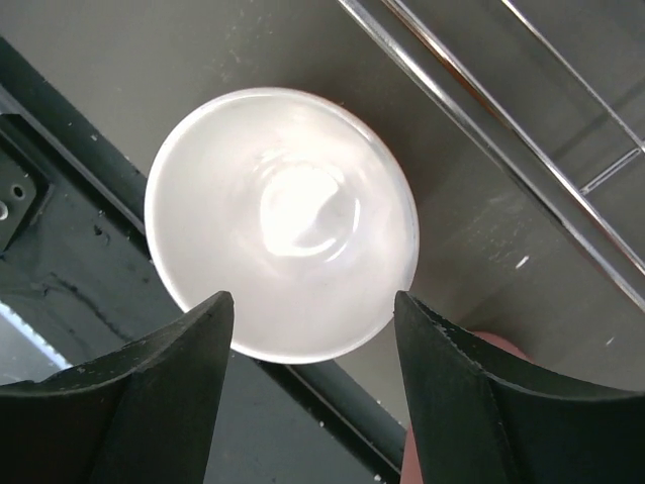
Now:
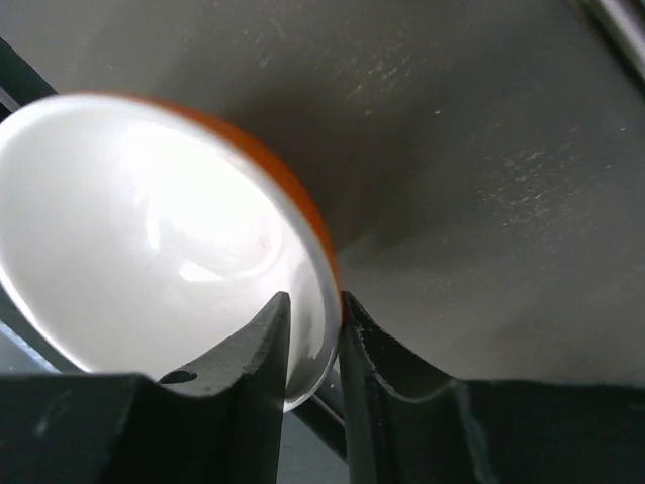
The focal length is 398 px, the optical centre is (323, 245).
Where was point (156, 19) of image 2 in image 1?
[152, 55]
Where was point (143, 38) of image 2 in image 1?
[143, 69]
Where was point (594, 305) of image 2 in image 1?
[470, 235]
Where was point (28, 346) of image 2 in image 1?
[34, 332]
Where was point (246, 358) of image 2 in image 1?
on the gripper
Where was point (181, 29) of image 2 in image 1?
[169, 61]
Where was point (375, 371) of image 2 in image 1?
on the gripper
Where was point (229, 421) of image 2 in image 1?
on the gripper
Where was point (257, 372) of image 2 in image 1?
on the gripper
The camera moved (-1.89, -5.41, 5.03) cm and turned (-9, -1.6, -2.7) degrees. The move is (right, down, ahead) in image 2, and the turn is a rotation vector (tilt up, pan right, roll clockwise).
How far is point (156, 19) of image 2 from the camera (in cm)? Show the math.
In image 1: (152, 55)
Lens distortion: small
Corrected for the turn = (152, 55) rotated by (9, 1.6, 2.7) degrees = (161, -34)
Disparity in y = -34 - 19 = -53 px
Pixels from centre = -34 - 245 = -279 px
Depth = (focal length * move down - pixels from centre * move ahead) / disparity = (398 * (-5.41) - (-279) * 5.03) / (-53) = (-2153.18 - (-1403.37)) / (-53) = -749.81 / (-53) = 14.1 cm
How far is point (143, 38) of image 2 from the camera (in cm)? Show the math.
In image 1: (143, 69)
Lens distortion: small
Corrected for the turn = (143, 69) rotated by (9, 1.6, 2.7) degrees = (151, -18)
Disparity in y = -18 - 38 = -56 px
Pixels from centre = -18 - 245 = -263 px
Depth = (focal length * move down - pixels from centre * move ahead) / disparity = (398 * (-5.41) - (-263) * 5.03) / (-56) = (-2153.18 - (-1322.89)) / (-56) = -830.29 / (-56) = 14.8 cm
